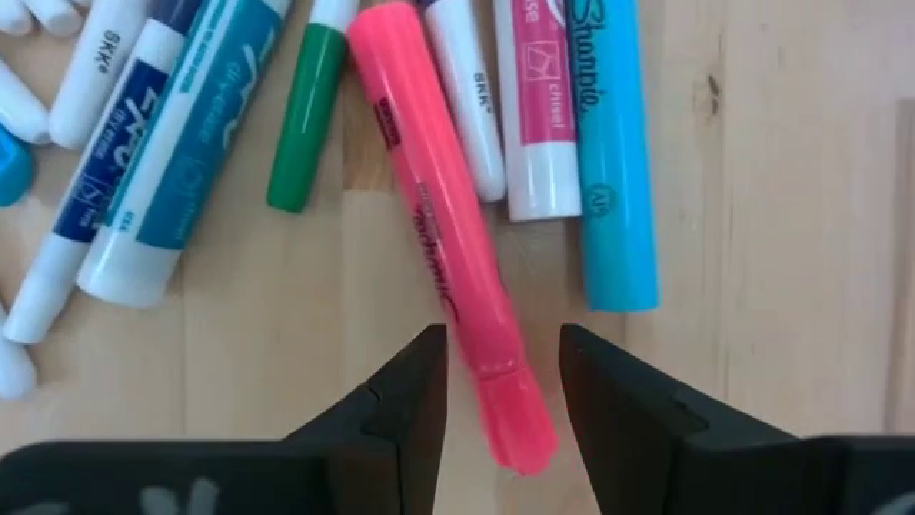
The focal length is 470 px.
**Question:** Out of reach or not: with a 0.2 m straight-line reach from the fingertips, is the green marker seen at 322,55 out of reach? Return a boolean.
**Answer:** false

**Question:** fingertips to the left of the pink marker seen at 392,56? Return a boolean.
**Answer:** false

